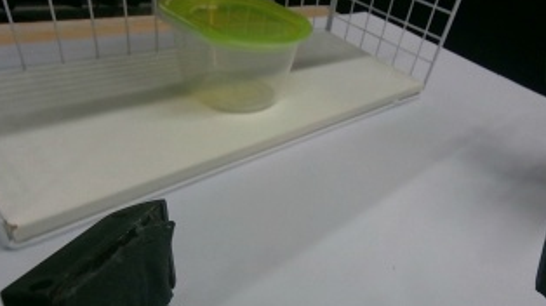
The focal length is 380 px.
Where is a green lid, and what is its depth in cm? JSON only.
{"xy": [244, 21], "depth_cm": 29.7}
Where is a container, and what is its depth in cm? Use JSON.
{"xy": [237, 84], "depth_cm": 27.2}
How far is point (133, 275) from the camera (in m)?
0.071
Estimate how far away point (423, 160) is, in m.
0.329
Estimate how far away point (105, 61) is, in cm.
30.6
